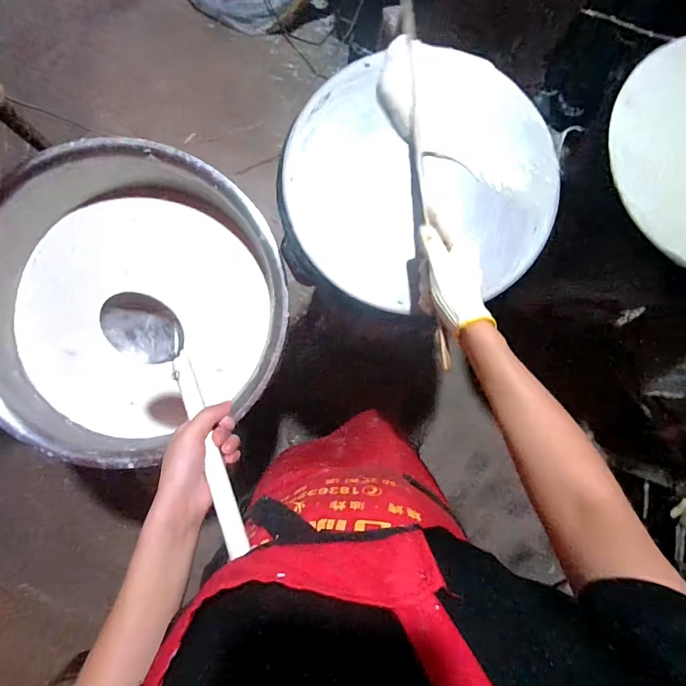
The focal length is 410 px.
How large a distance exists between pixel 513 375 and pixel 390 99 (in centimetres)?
40.2

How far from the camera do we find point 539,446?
366mm

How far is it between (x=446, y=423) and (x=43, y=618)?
128.3cm

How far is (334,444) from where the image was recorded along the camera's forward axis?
770 mm

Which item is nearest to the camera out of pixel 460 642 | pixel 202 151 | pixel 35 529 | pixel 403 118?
pixel 460 642

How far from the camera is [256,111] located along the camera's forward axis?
1.43 meters

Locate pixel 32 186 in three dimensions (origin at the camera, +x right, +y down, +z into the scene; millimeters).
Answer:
(-503, -255, 665)

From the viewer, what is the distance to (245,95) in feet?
4.64

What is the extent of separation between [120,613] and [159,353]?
0.27 meters

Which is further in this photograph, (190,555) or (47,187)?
(47,187)

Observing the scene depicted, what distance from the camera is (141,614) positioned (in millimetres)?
350

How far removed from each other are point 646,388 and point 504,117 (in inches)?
32.75

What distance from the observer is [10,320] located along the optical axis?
2.313ft

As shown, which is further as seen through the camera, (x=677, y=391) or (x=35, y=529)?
(x=35, y=529)

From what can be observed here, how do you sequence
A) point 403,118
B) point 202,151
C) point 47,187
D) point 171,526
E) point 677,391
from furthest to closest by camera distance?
point 202,151 → point 677,391 → point 47,187 → point 403,118 → point 171,526

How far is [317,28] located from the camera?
1.41 m

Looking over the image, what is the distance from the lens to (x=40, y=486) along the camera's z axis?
116.1 cm

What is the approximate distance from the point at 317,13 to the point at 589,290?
1.26 m

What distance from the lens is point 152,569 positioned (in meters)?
0.36

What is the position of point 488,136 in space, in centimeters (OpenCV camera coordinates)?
(20.5, -29.3, 58.0)

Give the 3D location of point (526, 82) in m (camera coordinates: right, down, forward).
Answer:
(0.436, -0.619, 0.973)

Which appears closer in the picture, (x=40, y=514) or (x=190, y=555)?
(x=190, y=555)

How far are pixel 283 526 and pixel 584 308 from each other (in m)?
1.05
